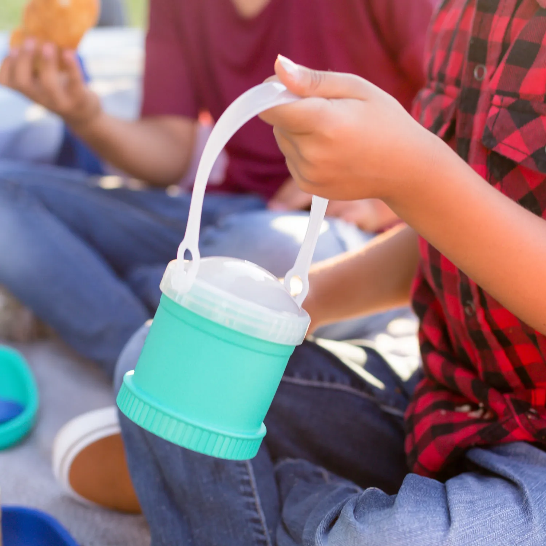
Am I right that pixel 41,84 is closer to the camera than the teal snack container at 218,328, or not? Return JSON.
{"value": false}
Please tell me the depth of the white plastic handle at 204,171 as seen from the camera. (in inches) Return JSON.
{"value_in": 20.7}
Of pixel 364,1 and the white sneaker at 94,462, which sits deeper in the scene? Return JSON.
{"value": "pixel 364,1"}
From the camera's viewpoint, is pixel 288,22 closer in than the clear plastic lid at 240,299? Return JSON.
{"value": false}
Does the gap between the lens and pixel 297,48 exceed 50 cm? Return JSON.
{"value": true}
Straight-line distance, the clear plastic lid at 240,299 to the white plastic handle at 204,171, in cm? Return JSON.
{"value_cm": 7.1}
